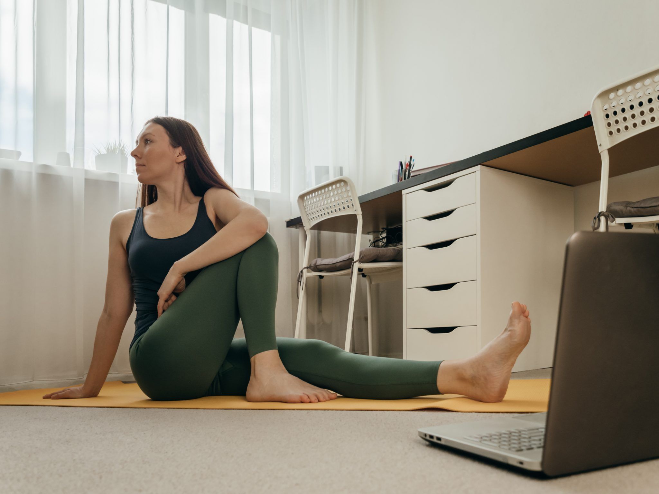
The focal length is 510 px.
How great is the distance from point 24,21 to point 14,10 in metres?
0.05

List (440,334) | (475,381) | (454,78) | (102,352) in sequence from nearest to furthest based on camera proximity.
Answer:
(475,381) < (102,352) < (440,334) < (454,78)

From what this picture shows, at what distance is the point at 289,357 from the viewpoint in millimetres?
1225

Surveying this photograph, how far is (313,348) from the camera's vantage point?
121 centimetres

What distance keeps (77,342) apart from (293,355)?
1.19 meters

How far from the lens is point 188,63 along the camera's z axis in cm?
247

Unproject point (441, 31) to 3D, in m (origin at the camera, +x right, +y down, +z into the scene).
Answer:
(0.65, -1.26, 2.96)

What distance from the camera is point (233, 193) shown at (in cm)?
145

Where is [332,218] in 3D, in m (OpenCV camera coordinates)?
(0.02, -0.14, 2.50)

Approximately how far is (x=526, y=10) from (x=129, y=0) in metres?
1.88

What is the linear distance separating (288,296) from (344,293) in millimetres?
357

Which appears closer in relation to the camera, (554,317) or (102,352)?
(102,352)

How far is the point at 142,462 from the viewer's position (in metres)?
0.64

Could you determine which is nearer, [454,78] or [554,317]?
[554,317]

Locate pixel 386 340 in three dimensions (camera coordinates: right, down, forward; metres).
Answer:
(0.33, 0.54, 2.95)

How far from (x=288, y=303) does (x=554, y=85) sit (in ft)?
5.37

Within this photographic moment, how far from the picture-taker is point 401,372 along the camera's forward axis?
108 cm

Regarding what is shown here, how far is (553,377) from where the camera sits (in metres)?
0.46

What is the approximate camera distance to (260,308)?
3.93ft

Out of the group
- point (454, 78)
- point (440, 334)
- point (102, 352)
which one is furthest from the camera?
point (454, 78)

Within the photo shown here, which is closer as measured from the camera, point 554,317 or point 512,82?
point 554,317

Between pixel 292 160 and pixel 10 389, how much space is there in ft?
5.49

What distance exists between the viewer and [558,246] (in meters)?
1.99
